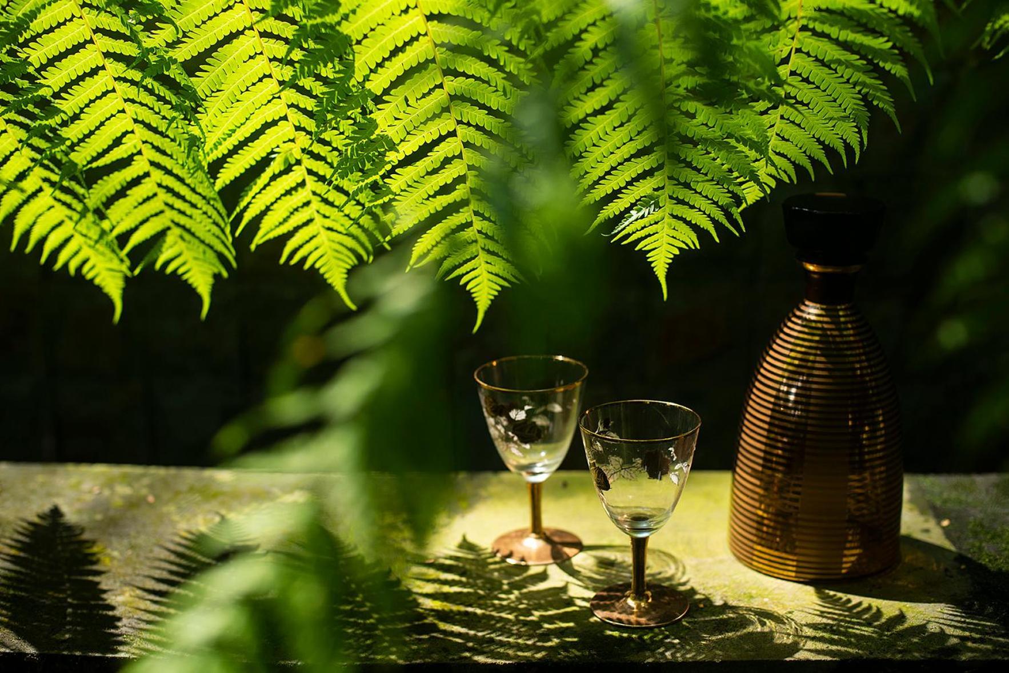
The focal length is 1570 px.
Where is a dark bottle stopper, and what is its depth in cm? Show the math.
Location: (832, 227)
Endpoints: (785, 225), (879, 229)
Span in pixels = sqrt((879 - 785)**2 + (229 - 225)**2) = 94 px
Actual span ~ 5.7 cm
Distance from the camera = focal length * actual span / span in pixels = 1570 * 5.7 / 94 = 95.2 cm
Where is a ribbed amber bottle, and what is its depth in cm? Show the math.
Location: (820, 417)
Endpoints: (811, 580), (836, 197)
Span in pixels = sqrt((836 - 811)**2 + (580 - 197)**2) = 384 px
Actual span ~ 23.5 cm
Distance from the camera = focal length * actual span / span in pixels = 1570 * 23.5 / 384 = 96.1 cm
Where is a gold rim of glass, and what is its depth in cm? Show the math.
Location: (639, 402)
Endpoints: (578, 420), (699, 421)
Span in pixels = sqrt((699 - 578)**2 + (421 - 420)**2) = 121 px
Actual span ~ 7.2 cm
Distance from the camera = focal length * actual span / span in pixels = 1570 * 7.2 / 121 = 93.4 cm
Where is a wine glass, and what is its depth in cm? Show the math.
Location: (640, 495)
Endpoints: (637, 625), (640, 400)
Span in pixels = sqrt((640 - 637)**2 + (625 - 400)**2) = 225 px
Actual span ~ 13.3 cm
Distance from the camera = focal length * actual span / span in pixels = 1570 * 13.3 / 225 = 92.8 cm
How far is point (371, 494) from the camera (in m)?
1.124
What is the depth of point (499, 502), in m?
1.116
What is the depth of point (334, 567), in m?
1.022
